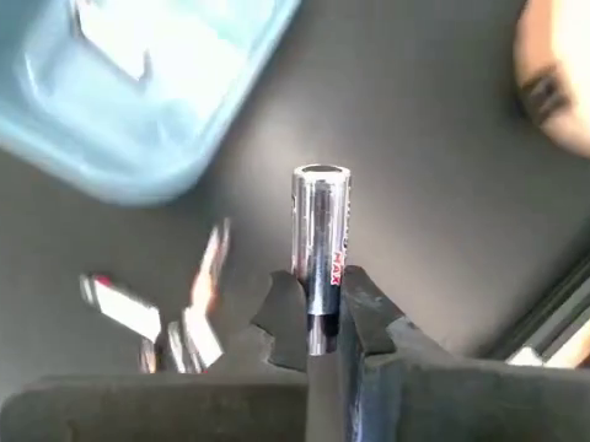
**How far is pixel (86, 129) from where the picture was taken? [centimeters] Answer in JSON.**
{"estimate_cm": 21.5}

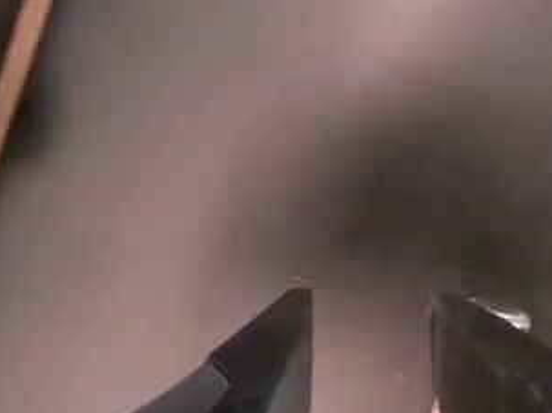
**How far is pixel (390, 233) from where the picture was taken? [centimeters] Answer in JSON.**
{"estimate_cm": 11.6}

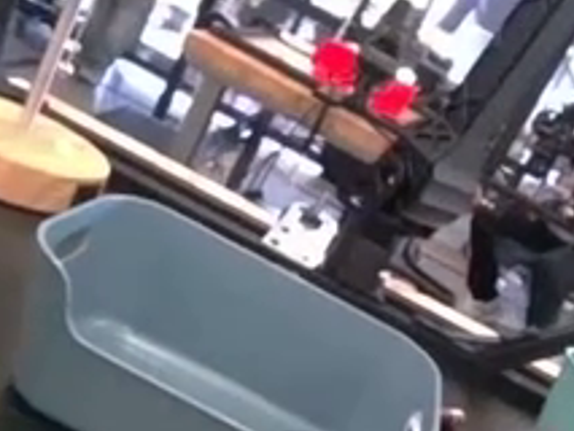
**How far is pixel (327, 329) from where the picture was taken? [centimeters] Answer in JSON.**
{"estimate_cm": 47.5}

